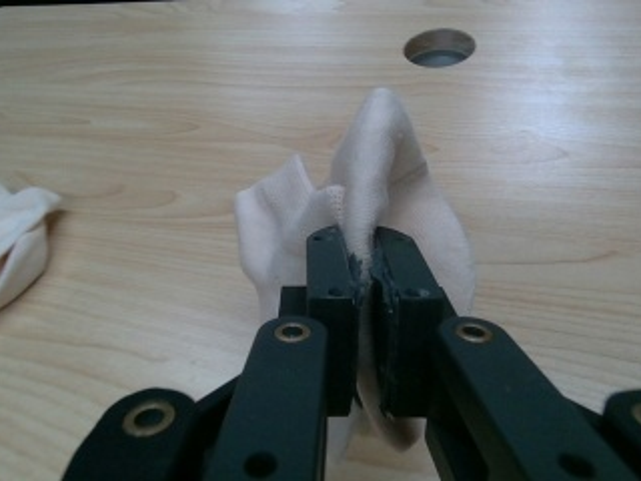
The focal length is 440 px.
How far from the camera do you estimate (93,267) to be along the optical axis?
243mm

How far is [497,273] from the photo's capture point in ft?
0.644

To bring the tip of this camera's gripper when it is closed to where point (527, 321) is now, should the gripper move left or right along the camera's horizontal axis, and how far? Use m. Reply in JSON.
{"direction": "right", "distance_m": 0.077}

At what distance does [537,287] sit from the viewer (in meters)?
0.189

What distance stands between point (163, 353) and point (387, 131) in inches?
6.00

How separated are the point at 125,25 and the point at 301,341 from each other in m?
0.470

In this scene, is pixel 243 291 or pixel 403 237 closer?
pixel 403 237

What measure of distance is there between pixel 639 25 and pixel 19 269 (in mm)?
408

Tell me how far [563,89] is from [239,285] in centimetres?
22.4

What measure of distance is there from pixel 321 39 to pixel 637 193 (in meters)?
0.249

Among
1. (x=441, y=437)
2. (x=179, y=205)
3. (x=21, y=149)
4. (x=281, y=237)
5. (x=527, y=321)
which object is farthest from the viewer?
(x=21, y=149)

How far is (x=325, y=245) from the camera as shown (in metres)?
0.094

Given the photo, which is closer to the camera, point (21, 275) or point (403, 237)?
point (403, 237)

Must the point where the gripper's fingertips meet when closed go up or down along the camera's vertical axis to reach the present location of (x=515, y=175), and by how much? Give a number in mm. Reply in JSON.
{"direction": "up", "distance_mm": 41}

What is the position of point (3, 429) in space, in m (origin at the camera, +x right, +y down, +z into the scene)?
(-0.143, 0.085, 0.194)

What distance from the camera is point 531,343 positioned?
0.175 meters

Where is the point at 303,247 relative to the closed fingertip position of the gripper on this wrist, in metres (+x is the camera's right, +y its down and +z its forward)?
(-0.014, -0.004, 0.007)

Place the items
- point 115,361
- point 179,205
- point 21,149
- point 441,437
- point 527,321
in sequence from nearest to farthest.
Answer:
point 441,437 < point 527,321 < point 115,361 < point 179,205 < point 21,149

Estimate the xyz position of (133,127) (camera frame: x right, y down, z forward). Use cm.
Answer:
(-13.8, -8.4, 32.1)

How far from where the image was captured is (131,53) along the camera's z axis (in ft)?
1.288

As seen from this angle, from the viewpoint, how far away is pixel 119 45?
40.6 centimetres

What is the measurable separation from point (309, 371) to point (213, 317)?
0.159 m

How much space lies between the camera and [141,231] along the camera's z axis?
0.253 metres

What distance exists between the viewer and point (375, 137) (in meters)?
0.109

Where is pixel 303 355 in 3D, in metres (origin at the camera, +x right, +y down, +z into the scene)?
(-0.002, 0.017, 0.064)

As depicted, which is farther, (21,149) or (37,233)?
(21,149)

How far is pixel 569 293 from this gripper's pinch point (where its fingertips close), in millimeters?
122
